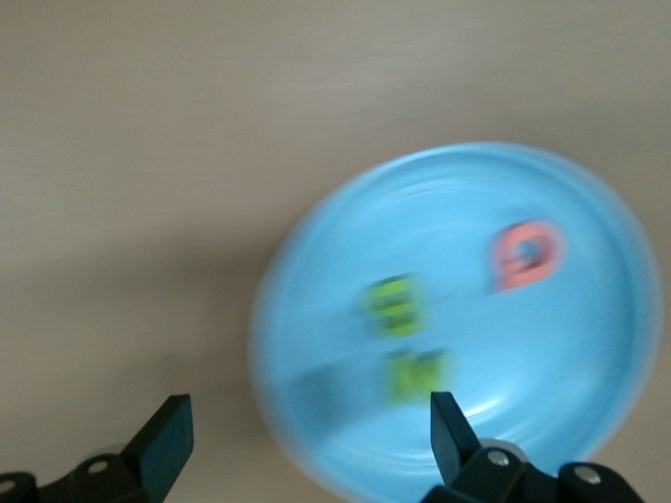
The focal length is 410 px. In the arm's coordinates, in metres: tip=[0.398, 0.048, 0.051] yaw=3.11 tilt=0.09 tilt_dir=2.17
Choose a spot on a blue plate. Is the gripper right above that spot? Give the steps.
Blue plate: pixel (480, 271)
Where the gripper would land: (310, 346)
Offset right in the picture ≈ 0.092 m
Offset up in the picture ≈ 0.037 m
Picture right, in the arm's axes = (cos(yaw), sin(yaw)) = (cos(3.11), sin(3.11)) = (-1.000, 0.032)
Picture up, in the arm's axes = (-sin(yaw), cos(yaw)) = (-0.032, -1.000)
Move = offset right × picture right + offset up × picture up = 0.092 × (-1.000, 0.032) + 0.037 × (-0.032, -1.000) = (-0.093, -0.034) m
Target = tip + move = (0.398, 0.048) + (-0.093, -0.034) = (0.305, 0.014) m
Length of the move = √((-0.093)² + (-0.034)²) = 0.099 m
Lined up (within 0.02 m)? 0.099 ≥ 0.02, so no
